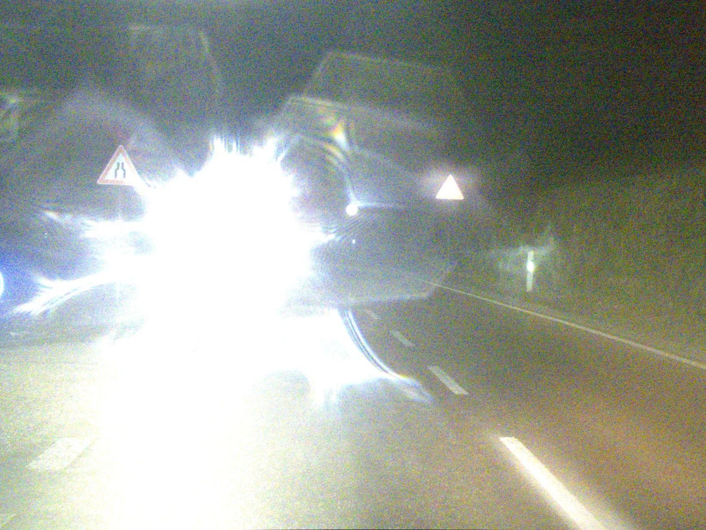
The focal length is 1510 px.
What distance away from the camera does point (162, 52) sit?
2817 cm

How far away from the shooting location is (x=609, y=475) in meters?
9.62

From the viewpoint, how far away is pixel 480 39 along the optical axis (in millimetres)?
46249

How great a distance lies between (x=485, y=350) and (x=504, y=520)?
127 ft

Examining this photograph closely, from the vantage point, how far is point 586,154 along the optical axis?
158 ft

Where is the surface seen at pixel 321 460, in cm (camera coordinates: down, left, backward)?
(129, 21, -1009)

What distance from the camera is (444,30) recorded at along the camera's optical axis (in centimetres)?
4623

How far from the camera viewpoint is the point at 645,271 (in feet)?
84.4

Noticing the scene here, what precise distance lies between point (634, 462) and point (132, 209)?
19.2 metres

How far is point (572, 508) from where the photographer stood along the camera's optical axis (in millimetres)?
8580

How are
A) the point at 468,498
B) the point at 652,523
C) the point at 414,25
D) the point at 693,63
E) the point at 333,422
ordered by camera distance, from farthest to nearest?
the point at 414,25 > the point at 693,63 > the point at 333,422 > the point at 468,498 > the point at 652,523

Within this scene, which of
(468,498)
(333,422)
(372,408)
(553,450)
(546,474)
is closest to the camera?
(468,498)

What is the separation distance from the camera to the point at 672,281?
24.1 metres

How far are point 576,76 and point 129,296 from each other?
2002cm

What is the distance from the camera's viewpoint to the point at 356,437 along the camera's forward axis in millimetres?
11344

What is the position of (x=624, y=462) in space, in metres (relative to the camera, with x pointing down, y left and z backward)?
(1.32, -1.83, -10.18)

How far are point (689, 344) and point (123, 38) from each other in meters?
13.0

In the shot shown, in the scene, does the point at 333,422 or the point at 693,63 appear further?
the point at 693,63

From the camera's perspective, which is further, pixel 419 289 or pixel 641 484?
pixel 419 289

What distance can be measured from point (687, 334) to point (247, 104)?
1072cm

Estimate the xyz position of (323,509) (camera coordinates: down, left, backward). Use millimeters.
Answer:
(1366, 168, -8501)

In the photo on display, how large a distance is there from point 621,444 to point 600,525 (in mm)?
3025

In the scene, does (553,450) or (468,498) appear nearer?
(468,498)
